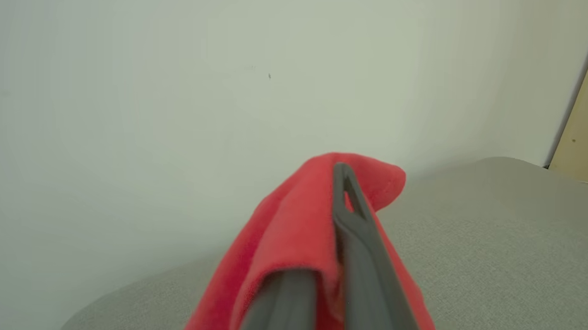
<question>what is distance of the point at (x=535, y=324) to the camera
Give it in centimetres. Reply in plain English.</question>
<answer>In camera coordinates, the point at (x=535, y=324) has a depth of 27.4 centimetres.</answer>
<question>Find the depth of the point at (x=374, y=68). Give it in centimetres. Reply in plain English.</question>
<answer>The point at (x=374, y=68) appears at a camera distance of 47.6 centimetres.</answer>
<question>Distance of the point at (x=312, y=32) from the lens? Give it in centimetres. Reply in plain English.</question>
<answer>The camera depth at the point at (x=312, y=32) is 41.4 centimetres.</answer>
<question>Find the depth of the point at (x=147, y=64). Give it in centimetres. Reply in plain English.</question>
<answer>The camera's distance to the point at (x=147, y=64) comes out to 35.4 centimetres.</answer>
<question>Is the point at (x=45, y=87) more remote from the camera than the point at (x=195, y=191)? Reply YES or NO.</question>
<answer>NO.</answer>
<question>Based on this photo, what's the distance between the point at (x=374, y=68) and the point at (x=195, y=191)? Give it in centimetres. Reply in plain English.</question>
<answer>Straight-line distance, the point at (x=374, y=68) to the point at (x=195, y=191): 32.6 centimetres.</answer>
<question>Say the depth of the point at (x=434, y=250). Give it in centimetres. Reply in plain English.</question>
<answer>From where the picture was taken, the point at (x=434, y=250) is about 36.4 centimetres away.</answer>
